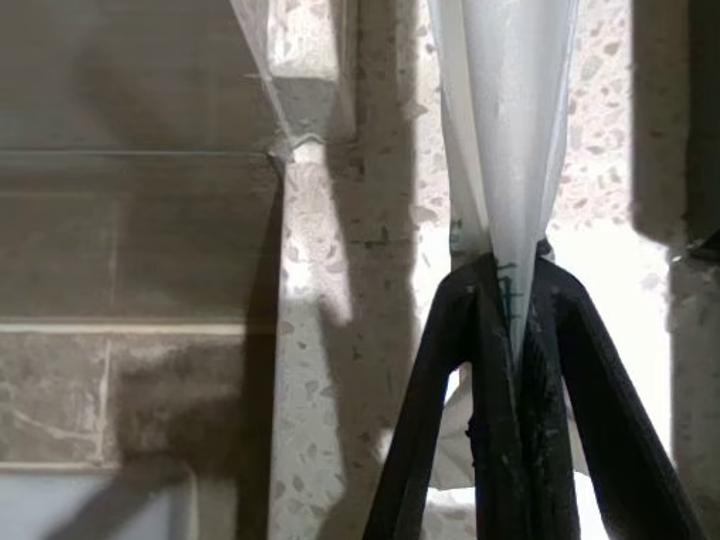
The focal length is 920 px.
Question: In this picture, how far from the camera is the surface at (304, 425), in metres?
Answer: 0.228 m

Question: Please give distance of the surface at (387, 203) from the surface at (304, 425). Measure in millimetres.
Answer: 60 mm

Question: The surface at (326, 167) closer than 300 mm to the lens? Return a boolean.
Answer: true

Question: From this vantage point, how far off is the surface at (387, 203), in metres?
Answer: 0.238 m

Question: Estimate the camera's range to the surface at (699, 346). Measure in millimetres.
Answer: 221 mm

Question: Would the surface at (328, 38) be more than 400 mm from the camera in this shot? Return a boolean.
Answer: false

